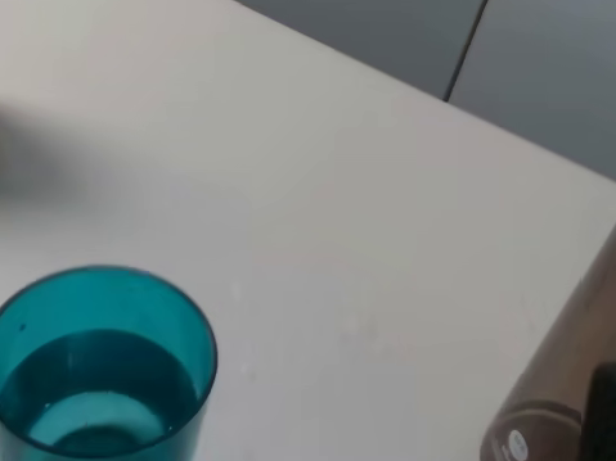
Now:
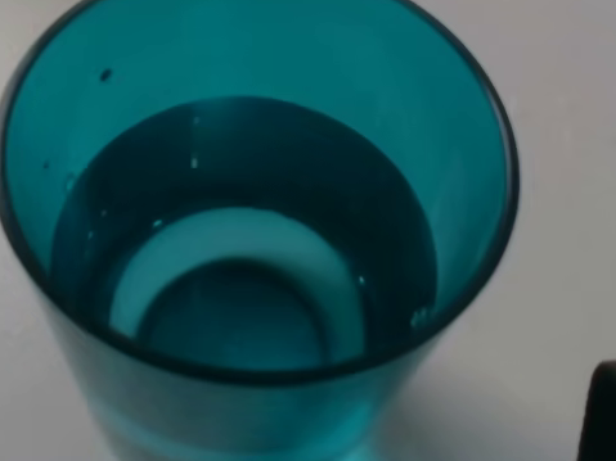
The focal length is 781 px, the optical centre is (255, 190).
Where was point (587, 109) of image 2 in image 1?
[322, 314]
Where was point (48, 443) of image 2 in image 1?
out of view
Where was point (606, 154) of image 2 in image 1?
[333, 342]
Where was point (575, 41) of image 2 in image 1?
[315, 270]
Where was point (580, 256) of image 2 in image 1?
[316, 408]
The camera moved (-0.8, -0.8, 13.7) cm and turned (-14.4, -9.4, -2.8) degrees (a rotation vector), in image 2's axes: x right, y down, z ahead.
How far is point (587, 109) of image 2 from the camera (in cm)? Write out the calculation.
Same point in image 1: (322, 314)
Lens distortion: small
Without the rotation = (322, 314) rotated by (14.4, 9.4, 2.8) degrees = (452, 123)
Parallax in x = 452 - 587 = -135 px
Pixels from centre = 452 - 255 = 197 px
Depth = (focal length * move right - pixels from centre * move ahead) / parallax = (781 * (-0.8) - 197 * 13.7) / (-135) = (-624.8 - 2698.9) / (-135) = -3323.7 / (-135) = 24.6 cm
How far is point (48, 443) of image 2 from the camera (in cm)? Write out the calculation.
Same point in image 1: out of view, so can't triangulate
Depth by eye ~ 18.8 cm
